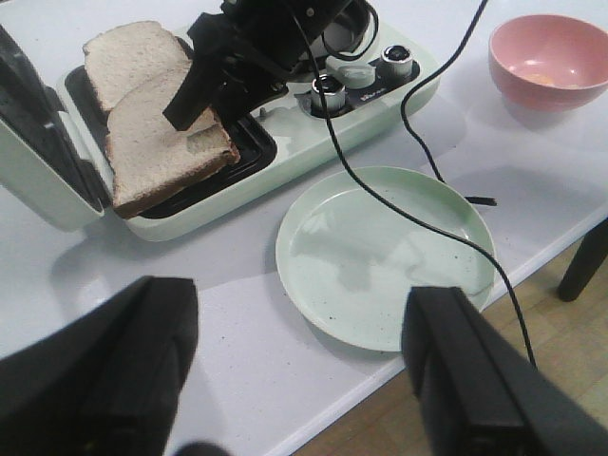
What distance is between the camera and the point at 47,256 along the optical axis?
44.2 centimetres

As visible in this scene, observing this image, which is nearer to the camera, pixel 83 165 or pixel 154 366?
pixel 154 366

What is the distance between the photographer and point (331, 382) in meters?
0.356

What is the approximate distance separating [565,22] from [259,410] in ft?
1.711

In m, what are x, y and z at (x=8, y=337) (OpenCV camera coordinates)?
(-0.249, 0.110, 0.394)

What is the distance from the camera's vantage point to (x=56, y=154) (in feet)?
1.105

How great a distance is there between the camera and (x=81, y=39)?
0.657m

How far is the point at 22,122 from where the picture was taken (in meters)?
0.307

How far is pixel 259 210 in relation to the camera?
0.459 metres

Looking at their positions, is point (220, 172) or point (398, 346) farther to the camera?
point (220, 172)

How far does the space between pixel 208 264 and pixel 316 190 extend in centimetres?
12.2

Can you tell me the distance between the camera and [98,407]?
0.238 feet

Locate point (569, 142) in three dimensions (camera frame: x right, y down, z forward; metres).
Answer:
(0.277, -0.067, 0.492)

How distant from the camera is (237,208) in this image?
46.2 centimetres

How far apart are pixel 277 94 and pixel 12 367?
13.54 inches

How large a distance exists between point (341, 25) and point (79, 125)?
1.020ft

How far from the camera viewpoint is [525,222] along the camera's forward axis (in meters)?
0.435

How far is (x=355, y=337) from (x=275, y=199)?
164 mm

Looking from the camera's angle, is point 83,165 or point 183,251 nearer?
point 83,165

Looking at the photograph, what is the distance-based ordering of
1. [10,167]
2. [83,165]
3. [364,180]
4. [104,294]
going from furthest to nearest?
[364,180] > [104,294] > [83,165] > [10,167]

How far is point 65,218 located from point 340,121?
0.819ft

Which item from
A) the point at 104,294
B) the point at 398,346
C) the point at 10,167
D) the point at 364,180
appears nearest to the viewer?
the point at 10,167

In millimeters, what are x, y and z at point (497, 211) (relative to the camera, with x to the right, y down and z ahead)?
(182, 4, 444)
